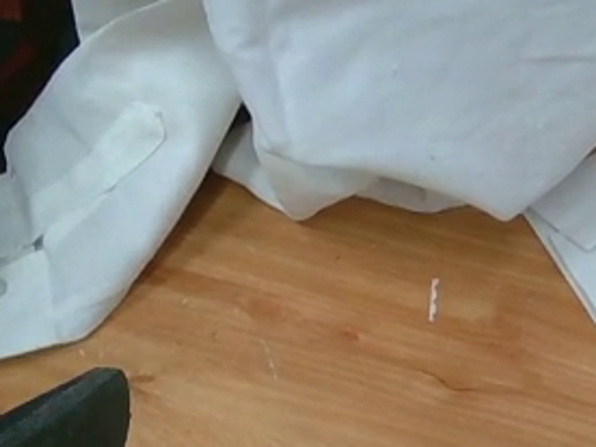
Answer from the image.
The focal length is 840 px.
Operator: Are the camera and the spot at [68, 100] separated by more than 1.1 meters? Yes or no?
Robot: no
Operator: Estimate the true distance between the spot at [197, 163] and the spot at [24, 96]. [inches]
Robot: 4.1 inches
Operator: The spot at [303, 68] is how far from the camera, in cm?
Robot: 33.1 centimeters
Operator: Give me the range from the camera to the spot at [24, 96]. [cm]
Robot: 47.9 centimeters
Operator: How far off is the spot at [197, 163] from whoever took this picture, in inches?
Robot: 17.9 inches
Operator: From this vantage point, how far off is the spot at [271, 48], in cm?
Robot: 32.7 centimeters
